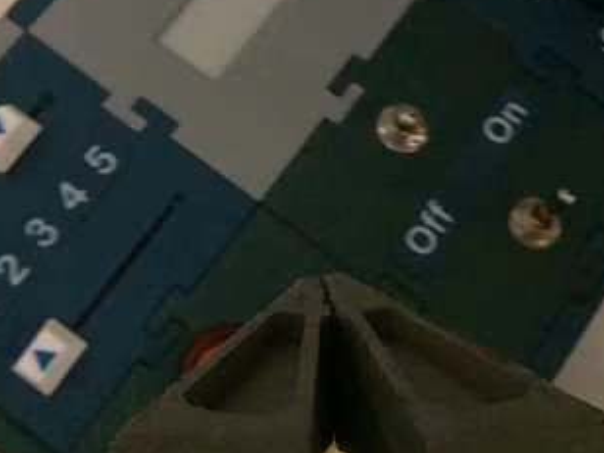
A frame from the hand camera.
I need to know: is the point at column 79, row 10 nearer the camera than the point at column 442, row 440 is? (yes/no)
no
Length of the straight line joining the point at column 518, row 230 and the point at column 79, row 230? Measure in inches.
5.7 inches
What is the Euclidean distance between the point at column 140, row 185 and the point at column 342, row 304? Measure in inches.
6.6 inches
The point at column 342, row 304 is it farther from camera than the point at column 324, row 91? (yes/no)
no
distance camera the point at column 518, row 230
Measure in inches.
11.2 inches
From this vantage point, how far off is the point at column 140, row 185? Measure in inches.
10.9 inches
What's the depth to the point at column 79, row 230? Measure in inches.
10.8 inches
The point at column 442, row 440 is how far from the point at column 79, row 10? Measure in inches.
9.6 inches
